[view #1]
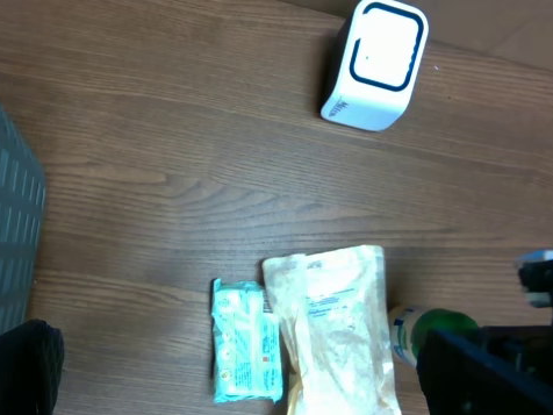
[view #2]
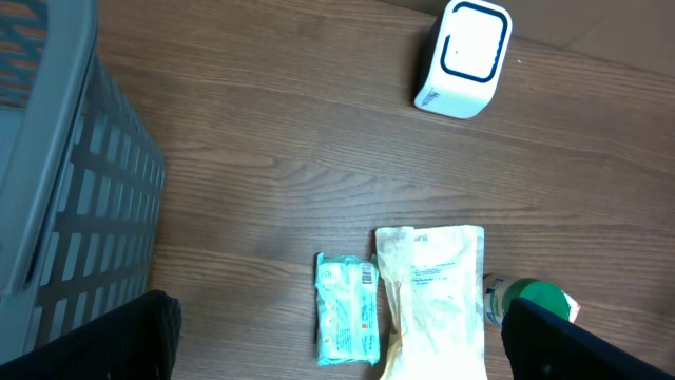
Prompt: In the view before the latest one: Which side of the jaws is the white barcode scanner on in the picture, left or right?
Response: right

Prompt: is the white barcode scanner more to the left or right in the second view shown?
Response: right

